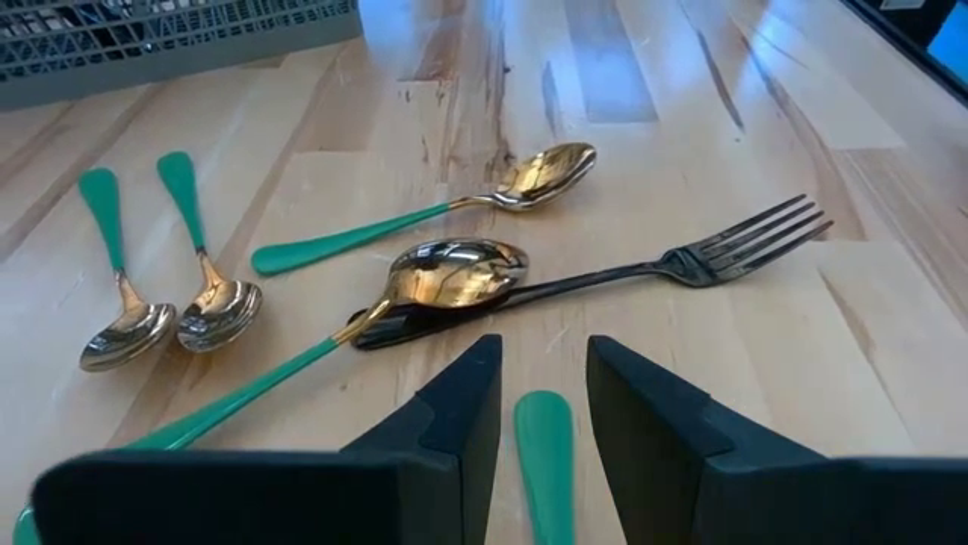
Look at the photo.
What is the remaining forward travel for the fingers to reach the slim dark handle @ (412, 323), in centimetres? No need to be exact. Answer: 8 cm
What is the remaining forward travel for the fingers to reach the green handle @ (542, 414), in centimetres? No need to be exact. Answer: 5 cm
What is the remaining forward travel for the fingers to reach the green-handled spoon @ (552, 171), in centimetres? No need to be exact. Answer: 15 cm
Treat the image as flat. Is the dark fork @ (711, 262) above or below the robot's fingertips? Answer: above
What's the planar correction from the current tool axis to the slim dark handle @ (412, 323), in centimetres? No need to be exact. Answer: 4 cm left and 3 cm down
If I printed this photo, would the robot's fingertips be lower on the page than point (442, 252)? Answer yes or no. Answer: yes
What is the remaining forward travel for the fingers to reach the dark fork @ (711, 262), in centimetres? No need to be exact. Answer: 11 cm
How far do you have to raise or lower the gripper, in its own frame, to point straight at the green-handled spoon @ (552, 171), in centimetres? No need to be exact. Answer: 2 cm up
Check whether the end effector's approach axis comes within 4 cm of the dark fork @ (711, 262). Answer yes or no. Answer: no
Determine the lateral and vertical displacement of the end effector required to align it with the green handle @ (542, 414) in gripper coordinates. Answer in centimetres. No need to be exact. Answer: 1 cm right and 5 cm down
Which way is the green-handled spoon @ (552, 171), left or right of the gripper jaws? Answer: right
